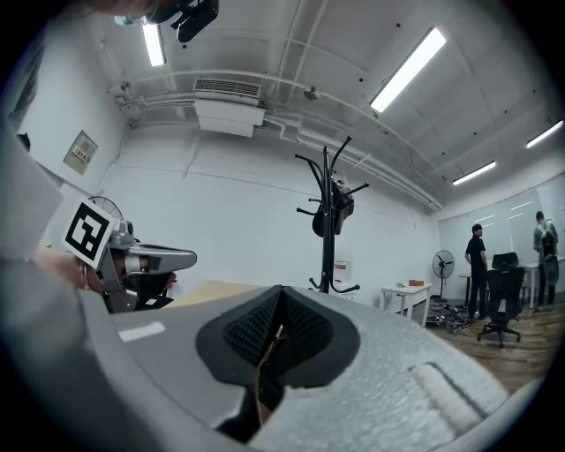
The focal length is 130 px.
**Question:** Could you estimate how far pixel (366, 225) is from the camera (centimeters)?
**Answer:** Approximately 212.2 centimeters

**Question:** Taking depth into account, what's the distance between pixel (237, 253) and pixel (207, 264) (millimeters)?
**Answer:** Approximately 390 millimeters

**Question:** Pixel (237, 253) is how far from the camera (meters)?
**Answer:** Approximately 1.555 meters

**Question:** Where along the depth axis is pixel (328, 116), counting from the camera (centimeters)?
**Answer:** Approximately 190.1 centimeters

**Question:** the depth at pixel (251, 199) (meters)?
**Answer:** Approximately 1.743 meters

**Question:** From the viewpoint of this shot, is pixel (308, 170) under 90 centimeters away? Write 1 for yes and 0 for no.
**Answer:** 0

